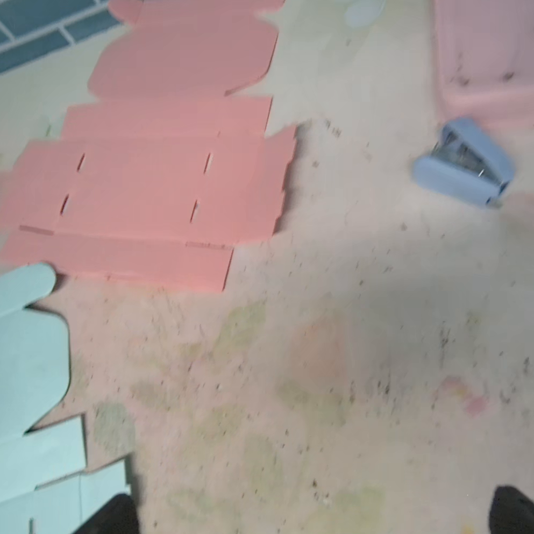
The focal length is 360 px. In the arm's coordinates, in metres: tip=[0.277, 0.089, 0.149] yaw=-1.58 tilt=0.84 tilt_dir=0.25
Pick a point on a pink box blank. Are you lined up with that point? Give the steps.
Pink box blank: at (510, 59)
Going straight down, the gripper lands at: (370, 469)
Offset right in the picture ~ 0.113 m
Offset up in the picture ~ 0.244 m
Picture right, in the arm's axes = (cos(yaw), sin(yaw)) = (cos(-1.58), sin(-1.58)) = (-0.009, -1.000)
Picture up, in the arm's axes = (-sin(yaw), cos(yaw)) = (1.000, -0.009)
Move = offset right * picture right + offset up * picture up = 0.113 * (-0.009, -1.000) + 0.244 * (1.000, -0.009) = (0.243, -0.115) m
New position = tip + move = (0.277, 0.089) + (0.243, -0.115) = (0.520, -0.026) m
Length of the move = sqrt(0.243**2 + (-0.115)**2) = 0.269 m
Lined up (within 0.02 m)? 0.269 >= 0.02, so no
